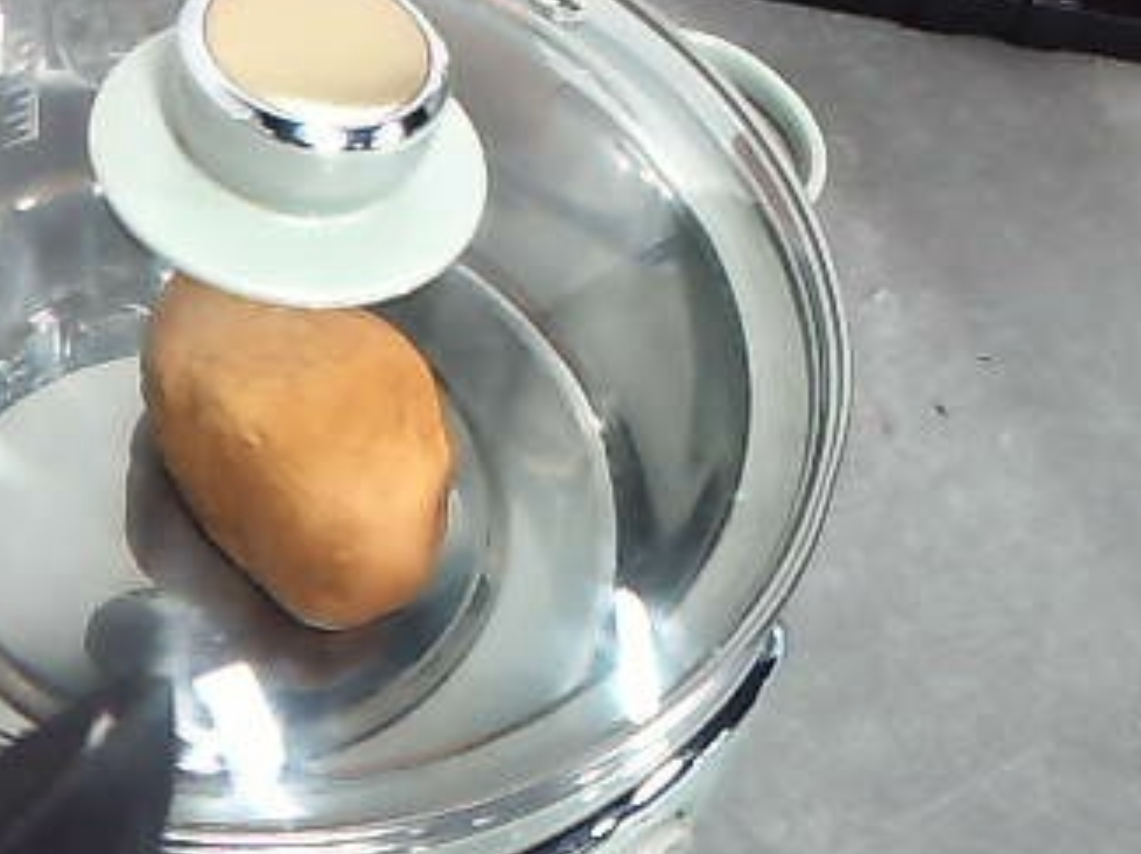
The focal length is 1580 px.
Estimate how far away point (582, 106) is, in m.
0.389
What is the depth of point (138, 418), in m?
0.403
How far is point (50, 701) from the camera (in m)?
0.347
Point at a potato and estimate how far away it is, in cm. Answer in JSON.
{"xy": [302, 418], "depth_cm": 33.6}
